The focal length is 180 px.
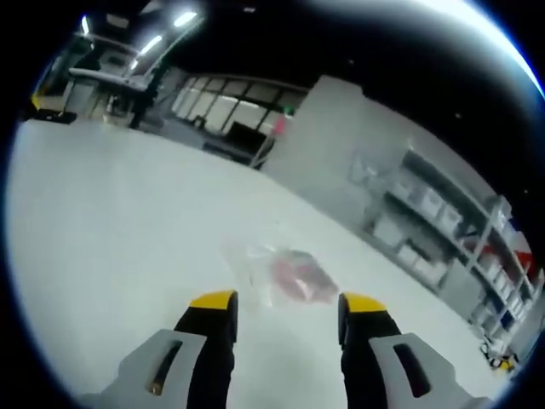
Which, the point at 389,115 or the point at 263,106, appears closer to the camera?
the point at 389,115

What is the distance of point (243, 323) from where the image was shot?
0.11m

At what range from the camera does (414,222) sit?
80.28 inches

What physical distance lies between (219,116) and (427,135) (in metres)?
4.35

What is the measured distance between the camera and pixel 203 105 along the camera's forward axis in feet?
13.12

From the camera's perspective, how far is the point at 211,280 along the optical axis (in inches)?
5.33

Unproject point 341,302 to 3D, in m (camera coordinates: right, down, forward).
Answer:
(0.038, 0.058, 0.100)

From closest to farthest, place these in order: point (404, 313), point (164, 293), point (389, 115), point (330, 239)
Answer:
1. point (164, 293)
2. point (404, 313)
3. point (330, 239)
4. point (389, 115)

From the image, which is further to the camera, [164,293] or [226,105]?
[226,105]

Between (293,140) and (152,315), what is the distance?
107.99 inches

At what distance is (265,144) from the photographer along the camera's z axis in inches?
97.69

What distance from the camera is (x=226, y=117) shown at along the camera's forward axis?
12.225 ft

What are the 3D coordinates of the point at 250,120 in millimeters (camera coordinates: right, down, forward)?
(-675, -1926, 3483)

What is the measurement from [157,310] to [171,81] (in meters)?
5.48

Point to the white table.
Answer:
[111,221]

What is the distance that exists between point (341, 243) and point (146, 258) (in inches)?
20.00

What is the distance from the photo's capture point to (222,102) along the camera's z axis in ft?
12.37

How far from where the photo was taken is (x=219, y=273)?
148mm

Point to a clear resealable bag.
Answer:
(277, 273)
